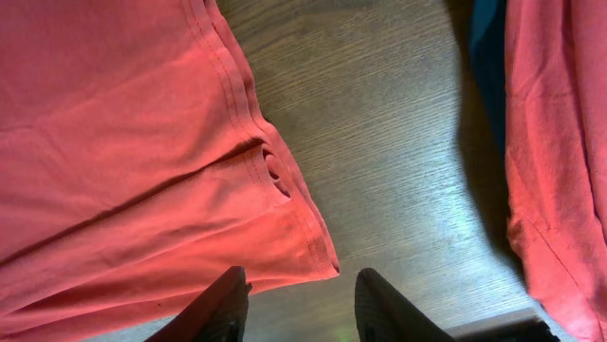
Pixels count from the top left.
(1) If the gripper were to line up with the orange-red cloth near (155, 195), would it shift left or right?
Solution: left
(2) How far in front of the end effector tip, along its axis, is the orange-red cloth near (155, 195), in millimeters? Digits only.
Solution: 142
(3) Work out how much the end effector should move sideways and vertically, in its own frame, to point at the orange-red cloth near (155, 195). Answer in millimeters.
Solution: 118 to the left and 49 down
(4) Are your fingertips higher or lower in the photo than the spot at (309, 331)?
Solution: higher
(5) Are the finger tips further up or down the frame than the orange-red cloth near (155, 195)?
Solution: down
